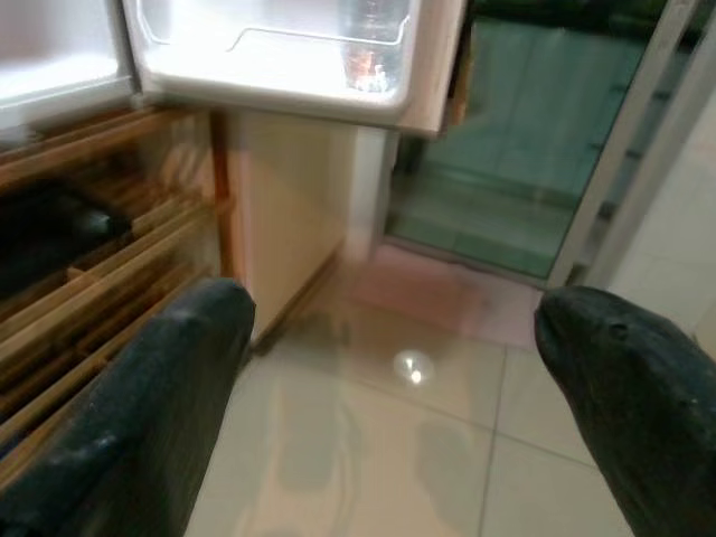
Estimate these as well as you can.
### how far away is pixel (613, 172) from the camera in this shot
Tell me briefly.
Seen from the camera, pixel (613, 172) lies at a depth of 1.191 m.

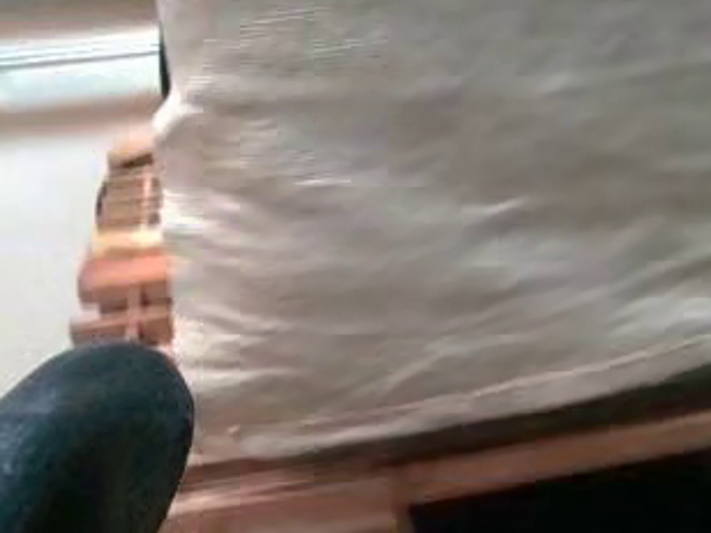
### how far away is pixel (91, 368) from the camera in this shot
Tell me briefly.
Seen from the camera, pixel (91, 368) lies at a depth of 0.088 m.

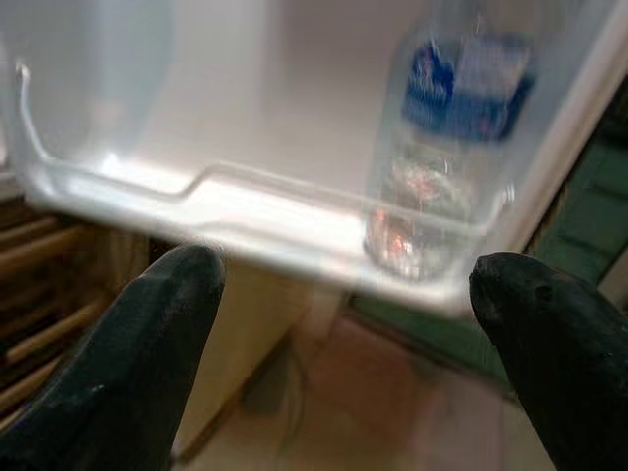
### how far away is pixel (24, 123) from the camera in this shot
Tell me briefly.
Seen from the camera, pixel (24, 123) lies at a depth of 0.248 m.

